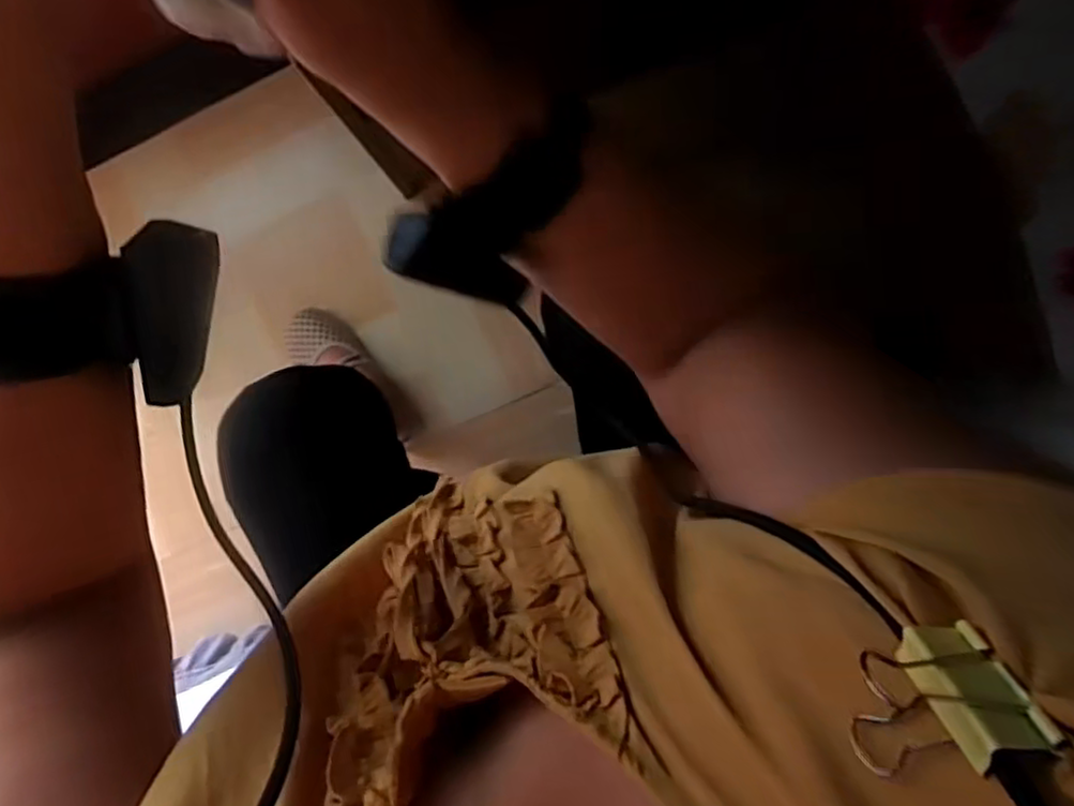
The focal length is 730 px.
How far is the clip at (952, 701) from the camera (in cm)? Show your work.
Edge pixels: (848, 736), (1067, 736)
Real span ≈ 5.4 cm
Span in pixels = 1067 - 848 = 219 px
Distance = focal length · real span / span in pixels = 730 · 5.4 / 219 = 18.0 cm
